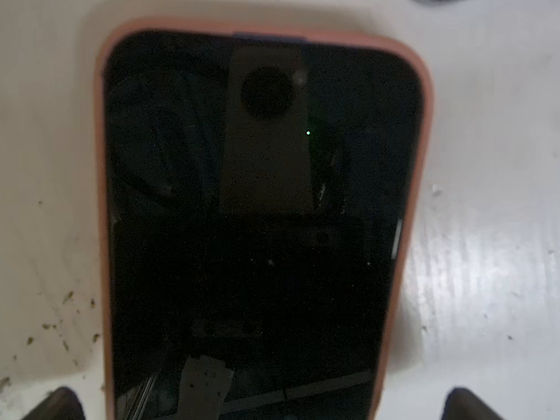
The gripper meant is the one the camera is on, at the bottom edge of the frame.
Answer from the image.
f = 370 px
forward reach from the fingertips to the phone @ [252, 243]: 14 mm
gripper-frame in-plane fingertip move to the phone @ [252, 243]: 2 mm to the left, 39 mm up
